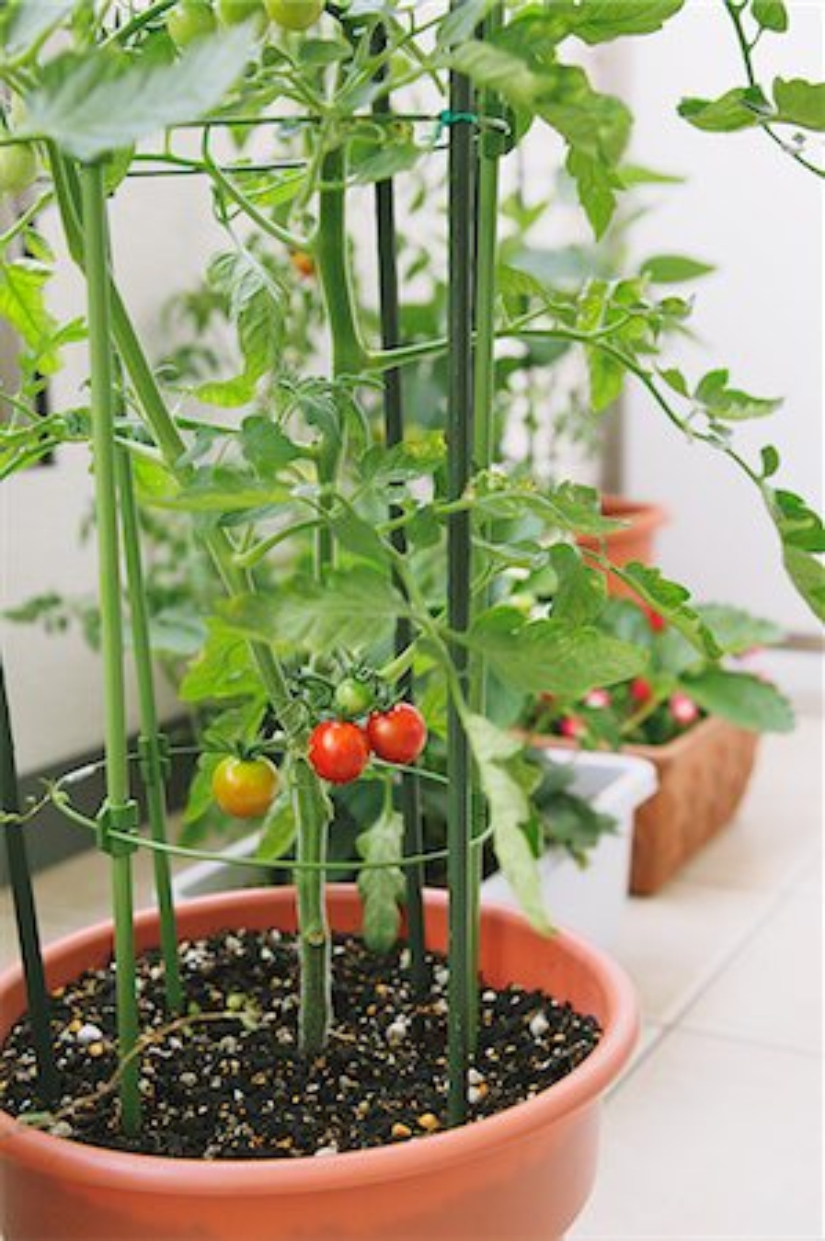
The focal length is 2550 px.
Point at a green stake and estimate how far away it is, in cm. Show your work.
Location: (456, 597)
Edges: (456, 75), (456, 1118)
Size in the image = 1118 - 75 = 1043 px
Actual size ≈ 50.6 cm
Distance = focal length · actual size / size in the image = 2550 · 50.6 / 1043 = 123.7 cm
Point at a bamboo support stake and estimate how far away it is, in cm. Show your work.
Location: (114, 635)
Edges: (97, 164), (131, 1132)
Size in the image = √((131 - 97)² + (1132 - 164)²) = 969 px
Actual size ≈ 43.2 cm
Distance = focal length · actual size / size in the image = 2550 · 43.2 / 969 = 113.7 cm
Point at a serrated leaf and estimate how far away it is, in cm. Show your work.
Location: (131, 92)
Edges: (26, 122), (246, 59)
Size in the image = √((246 - 26)² + (122 - 59)²) = 229 px
Actual size ≈ 8.8 cm
Distance = focal length · actual size / size in the image = 2550 · 8.8 / 229 = 98.0 cm
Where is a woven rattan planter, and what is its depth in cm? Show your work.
Location: (685, 798)
Edges: (630, 889), (732, 726)
Size in the image = √((732 - 630)² + (889 - 726)²) = 192 px
Actual size ≈ 15.8 cm
Distance = focal length · actual size / size in the image = 2550 · 15.8 / 192 = 209.8 cm
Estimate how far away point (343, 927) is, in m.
1.45
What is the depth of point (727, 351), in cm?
270.6
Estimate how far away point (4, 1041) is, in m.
1.31
